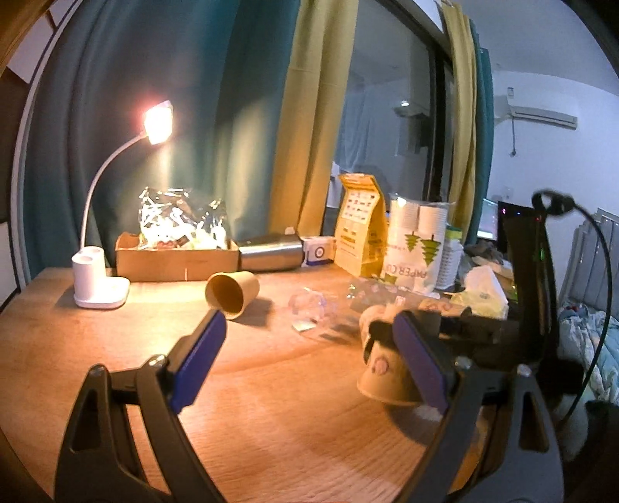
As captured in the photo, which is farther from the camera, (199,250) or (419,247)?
(419,247)

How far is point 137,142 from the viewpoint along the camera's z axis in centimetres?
35.4

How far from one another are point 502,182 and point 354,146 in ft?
4.899

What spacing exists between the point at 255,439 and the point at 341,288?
39.5 cm

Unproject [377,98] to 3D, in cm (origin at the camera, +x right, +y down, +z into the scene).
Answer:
(50.8, -110.5, 140.5)

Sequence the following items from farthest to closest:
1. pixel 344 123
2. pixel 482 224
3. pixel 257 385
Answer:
pixel 344 123 > pixel 482 224 > pixel 257 385

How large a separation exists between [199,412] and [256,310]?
219 mm

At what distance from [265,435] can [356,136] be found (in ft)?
5.748

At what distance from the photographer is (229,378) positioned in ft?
0.705

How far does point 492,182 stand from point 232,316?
7.972 feet

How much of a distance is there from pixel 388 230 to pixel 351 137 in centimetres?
132.4

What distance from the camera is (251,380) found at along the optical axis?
0.718 feet

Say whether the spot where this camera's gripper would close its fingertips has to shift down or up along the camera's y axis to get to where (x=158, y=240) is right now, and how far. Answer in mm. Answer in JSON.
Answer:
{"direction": "up", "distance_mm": 55}

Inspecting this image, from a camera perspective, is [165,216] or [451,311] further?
[165,216]

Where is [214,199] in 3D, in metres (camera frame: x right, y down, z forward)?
(-0.217, -0.123, 0.516)

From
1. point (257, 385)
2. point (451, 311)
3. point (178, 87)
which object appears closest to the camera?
point (257, 385)

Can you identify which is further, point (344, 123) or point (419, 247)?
point (344, 123)

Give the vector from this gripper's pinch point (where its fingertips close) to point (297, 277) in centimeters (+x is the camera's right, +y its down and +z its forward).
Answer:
(-2.3, 2.4, 42.5)

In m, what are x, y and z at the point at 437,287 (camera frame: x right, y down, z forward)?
(0.337, 0.091, 0.545)

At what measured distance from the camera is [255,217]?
0.541 m

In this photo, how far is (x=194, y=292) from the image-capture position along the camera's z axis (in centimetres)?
38.8

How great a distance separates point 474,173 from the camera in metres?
1.060

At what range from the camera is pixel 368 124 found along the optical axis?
4.885ft

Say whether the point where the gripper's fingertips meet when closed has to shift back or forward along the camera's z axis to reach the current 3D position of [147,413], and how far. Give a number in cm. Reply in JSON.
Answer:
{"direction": "back", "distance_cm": 8.3}

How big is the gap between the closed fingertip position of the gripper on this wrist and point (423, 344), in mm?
67

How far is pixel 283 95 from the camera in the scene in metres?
0.432

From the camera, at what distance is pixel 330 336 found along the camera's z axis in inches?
13.06
